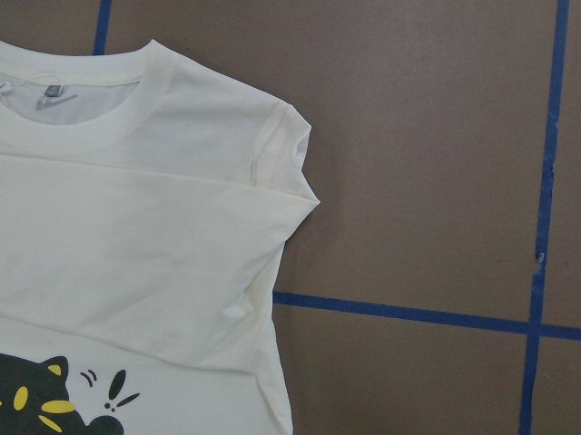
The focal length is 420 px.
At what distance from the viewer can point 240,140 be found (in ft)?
1.196

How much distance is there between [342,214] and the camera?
0.357 meters

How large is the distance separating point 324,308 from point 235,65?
225 millimetres

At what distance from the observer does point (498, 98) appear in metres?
0.359

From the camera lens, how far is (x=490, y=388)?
0.343 m

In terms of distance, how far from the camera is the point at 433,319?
0.348 m

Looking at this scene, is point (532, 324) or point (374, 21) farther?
point (374, 21)

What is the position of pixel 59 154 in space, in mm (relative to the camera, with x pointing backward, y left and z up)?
(-368, 204, 54)

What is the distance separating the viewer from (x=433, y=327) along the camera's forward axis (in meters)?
0.348

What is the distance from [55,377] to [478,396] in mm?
349

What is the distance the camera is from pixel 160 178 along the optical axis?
1.193 feet

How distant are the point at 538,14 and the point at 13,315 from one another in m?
0.519

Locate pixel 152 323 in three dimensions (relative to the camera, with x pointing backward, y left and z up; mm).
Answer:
(-348, 115, -89)

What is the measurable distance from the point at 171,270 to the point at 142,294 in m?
0.031

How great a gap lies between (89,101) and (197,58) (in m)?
0.103

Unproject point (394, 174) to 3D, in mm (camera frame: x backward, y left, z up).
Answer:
(-358, -88, 36)

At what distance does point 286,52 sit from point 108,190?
0.644ft

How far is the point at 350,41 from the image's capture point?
367 mm

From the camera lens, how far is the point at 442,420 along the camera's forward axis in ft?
1.123

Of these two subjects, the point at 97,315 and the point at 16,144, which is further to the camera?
the point at 16,144
